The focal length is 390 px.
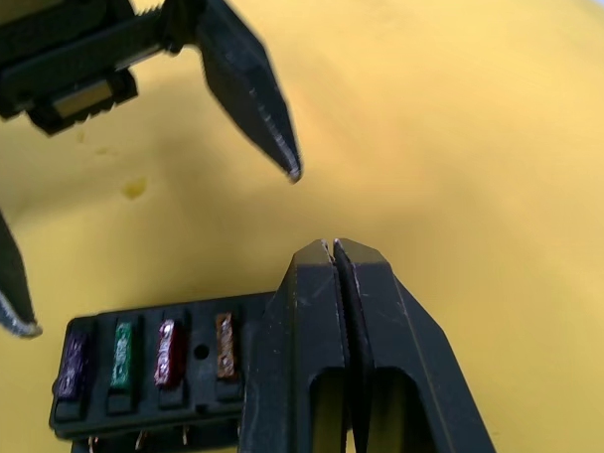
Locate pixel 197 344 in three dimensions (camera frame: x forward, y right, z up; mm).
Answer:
(125, -34, -38)

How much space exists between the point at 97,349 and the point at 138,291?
0.031m

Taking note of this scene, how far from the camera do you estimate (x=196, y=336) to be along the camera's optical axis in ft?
0.417

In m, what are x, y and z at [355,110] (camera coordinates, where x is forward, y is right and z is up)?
(0.206, 0.028, 0.061)

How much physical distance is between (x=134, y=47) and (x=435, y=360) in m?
0.125

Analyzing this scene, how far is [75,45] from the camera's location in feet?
0.363

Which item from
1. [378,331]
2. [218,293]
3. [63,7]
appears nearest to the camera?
[378,331]

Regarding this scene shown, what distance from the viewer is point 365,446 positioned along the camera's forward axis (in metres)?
0.066

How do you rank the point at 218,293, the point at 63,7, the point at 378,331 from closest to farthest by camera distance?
the point at 378,331
the point at 63,7
the point at 218,293

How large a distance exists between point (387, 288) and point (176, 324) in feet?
0.263

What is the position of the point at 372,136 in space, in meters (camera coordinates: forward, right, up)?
(0.196, 0.035, 0.045)

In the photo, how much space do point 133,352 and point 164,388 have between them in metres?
0.016

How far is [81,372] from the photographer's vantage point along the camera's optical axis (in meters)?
0.118

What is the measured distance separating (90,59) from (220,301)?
0.284 feet

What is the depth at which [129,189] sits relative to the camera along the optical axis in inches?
7.13

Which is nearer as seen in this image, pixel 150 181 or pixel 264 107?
pixel 264 107

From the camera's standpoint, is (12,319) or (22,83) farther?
(22,83)

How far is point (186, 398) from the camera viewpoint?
0.384 ft

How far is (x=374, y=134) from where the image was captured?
7.74 inches

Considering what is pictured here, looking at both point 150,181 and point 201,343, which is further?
point 150,181

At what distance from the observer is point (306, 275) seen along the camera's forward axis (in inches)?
2.92

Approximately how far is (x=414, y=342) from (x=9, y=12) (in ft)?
0.421

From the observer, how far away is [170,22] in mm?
124
